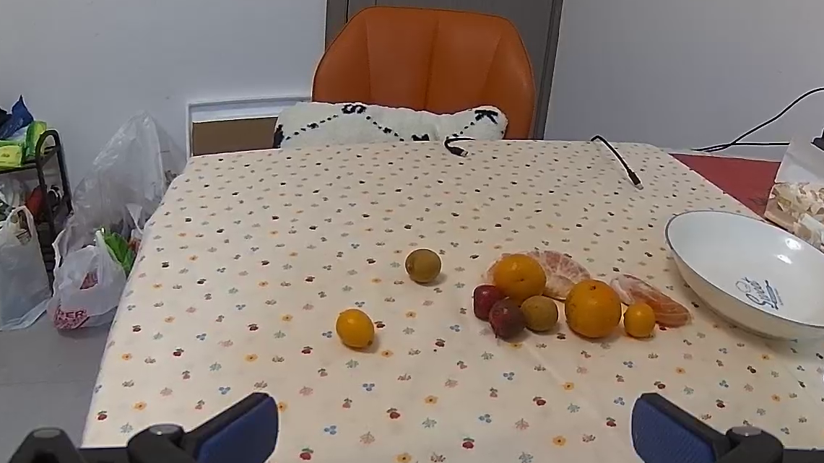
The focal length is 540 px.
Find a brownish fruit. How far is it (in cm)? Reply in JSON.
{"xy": [484, 297], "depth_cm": 38.8}
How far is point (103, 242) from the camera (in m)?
1.364
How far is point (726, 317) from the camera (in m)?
0.407
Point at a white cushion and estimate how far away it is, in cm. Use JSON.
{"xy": [304, 125], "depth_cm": 103.5}
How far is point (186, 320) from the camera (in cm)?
35.4
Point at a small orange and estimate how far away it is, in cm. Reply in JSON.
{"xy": [593, 304], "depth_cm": 37.3}
